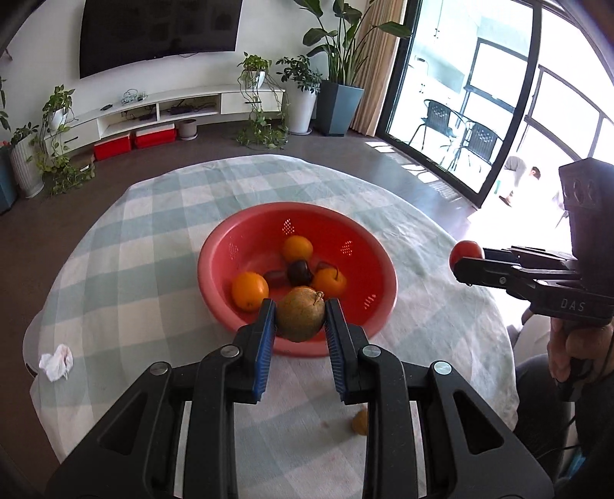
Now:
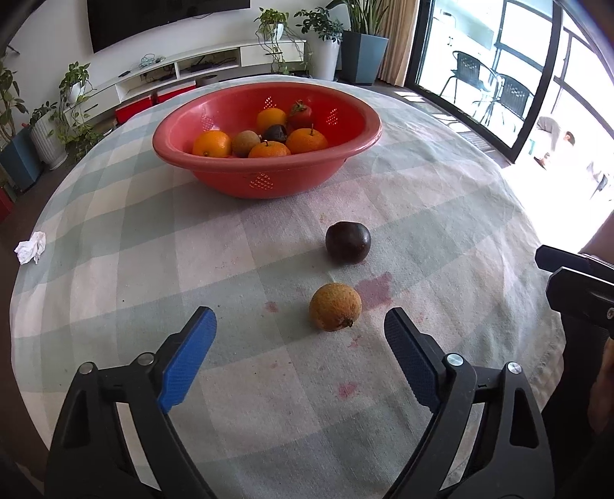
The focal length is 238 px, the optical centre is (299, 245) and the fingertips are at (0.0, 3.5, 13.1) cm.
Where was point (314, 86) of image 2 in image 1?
[331, 213]
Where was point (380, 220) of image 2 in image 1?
[387, 346]
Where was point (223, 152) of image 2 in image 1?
[263, 298]
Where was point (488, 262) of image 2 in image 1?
[460, 360]
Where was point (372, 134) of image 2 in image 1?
[393, 295]
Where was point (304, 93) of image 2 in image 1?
[321, 223]
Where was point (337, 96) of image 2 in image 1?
[354, 230]
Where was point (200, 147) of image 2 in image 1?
[243, 294]
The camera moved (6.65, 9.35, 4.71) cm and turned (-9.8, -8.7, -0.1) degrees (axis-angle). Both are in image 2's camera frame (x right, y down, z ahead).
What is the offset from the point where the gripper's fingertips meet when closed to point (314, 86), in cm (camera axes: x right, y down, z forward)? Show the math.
Same point in image 1: (331, 213)
Lens distortion: too large to triangulate
Depth ≈ 22.9 cm
Right of the camera ≈ 1.8 cm
Down from the camera ≈ -18.3 cm
Offset = (right, down, depth) − fingertips = (1.8, -18.3, 22.9) − (0.0, 3.5, 13.1) = (1.8, -21.8, 9.8) cm
Between the fingers? no
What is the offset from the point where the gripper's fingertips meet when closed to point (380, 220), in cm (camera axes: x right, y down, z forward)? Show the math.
Same point in image 1: (387, 346)
Lens distortion: too large to triangulate
Depth ≈ 18.4 cm
Right of the camera ≈ 6.6 cm
Down from the camera ≈ -2.1 cm
Offset = (right, down, depth) − fingertips = (6.6, -2.1, 18.4) − (0.0, 3.5, 13.1) = (6.6, -5.6, 5.3) cm
Between the fingers? no
